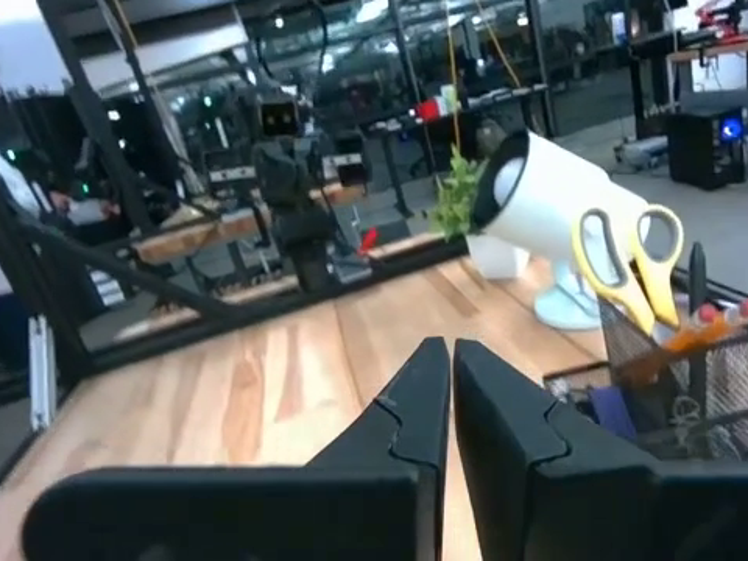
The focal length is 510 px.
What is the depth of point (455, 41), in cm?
446.8
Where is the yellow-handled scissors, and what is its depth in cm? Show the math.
Position in the image: (650, 304)
Edges: (578, 269), (672, 269)
Span in pixels = 672 - 578 = 94 px
Real span ~ 6.3 cm
Distance = focal length * real span / span in pixels = 510 * 6.3 / 94 = 34.2 cm
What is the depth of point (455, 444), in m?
0.398
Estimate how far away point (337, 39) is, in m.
4.515
